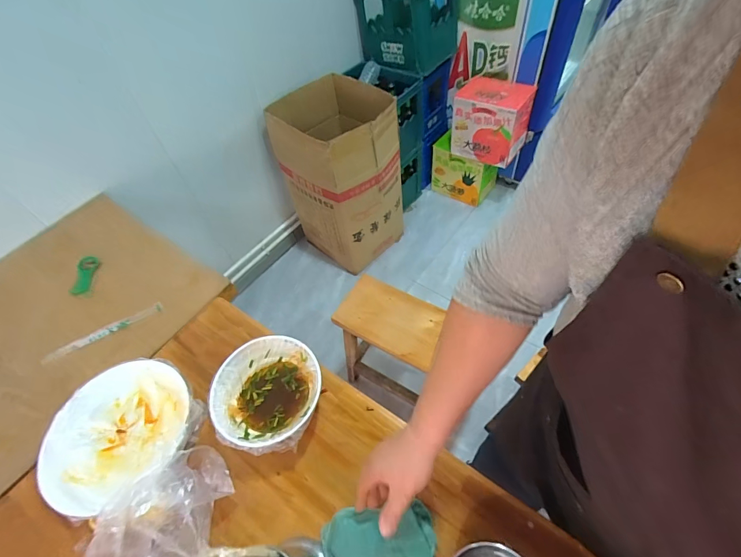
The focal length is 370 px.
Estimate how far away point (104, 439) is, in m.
0.607
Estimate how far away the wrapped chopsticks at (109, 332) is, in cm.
79.6
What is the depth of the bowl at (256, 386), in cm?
64.3
